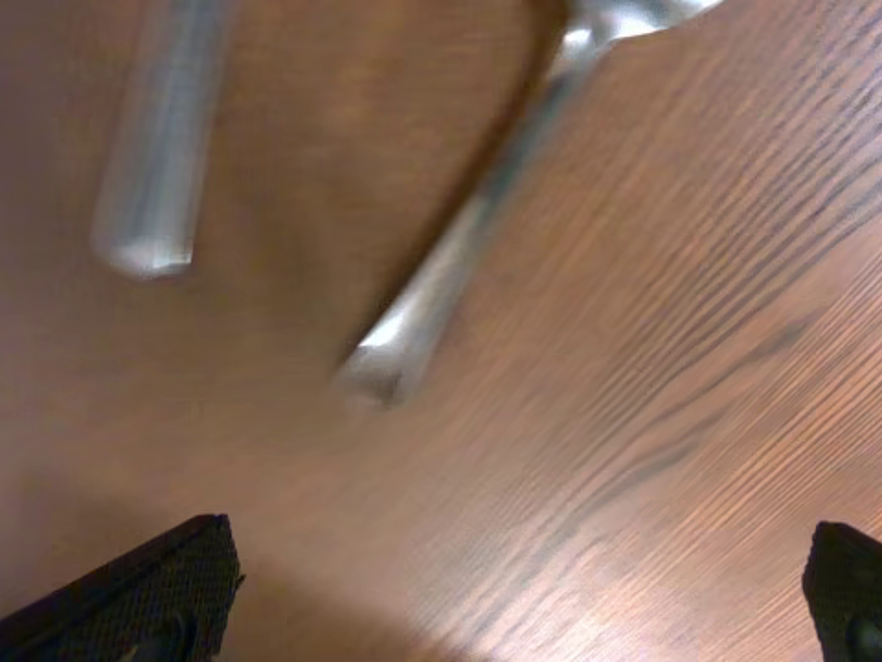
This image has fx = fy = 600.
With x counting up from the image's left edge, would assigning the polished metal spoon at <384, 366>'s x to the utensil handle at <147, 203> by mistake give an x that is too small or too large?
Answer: too large
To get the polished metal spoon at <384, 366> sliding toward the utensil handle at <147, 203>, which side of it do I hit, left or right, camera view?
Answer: right
